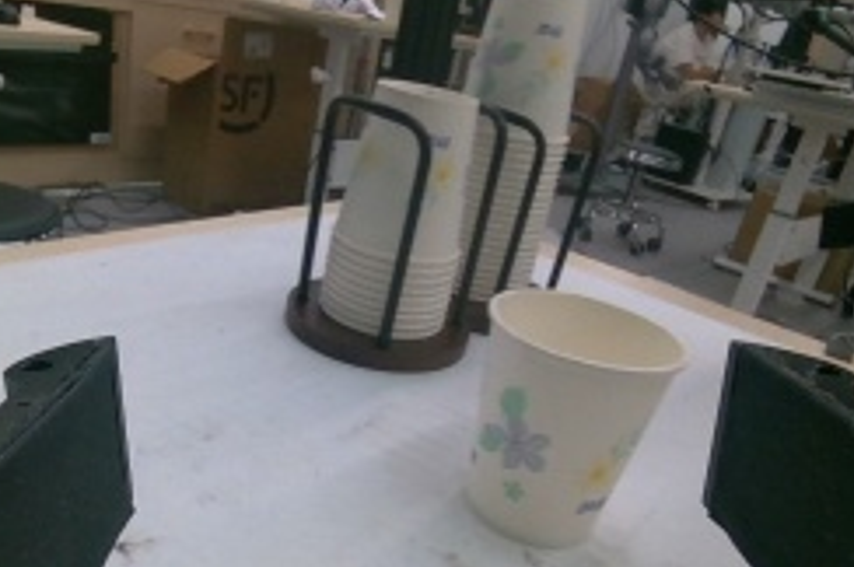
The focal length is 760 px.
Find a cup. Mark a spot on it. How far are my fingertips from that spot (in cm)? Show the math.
Where the fingertips would meet: at (415, 425), depth: about 11.4 cm
Cup: at (561, 414), depth: about 25.8 cm
Ahead = object depth - fingertip depth = 25.8 - 11.4 = 14.4 cm
Right of the fingertips: about 6.2 cm
Down from the fingertips: about 0.6 cm
Distance = sqrt(ahead^2 + right^2 + down^2) = sqrt(14.4^2 + 6.2^2 + 0.6^2) = 15.7 cm
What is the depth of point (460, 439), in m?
0.35
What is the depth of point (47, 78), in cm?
266.0
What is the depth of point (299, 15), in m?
2.41
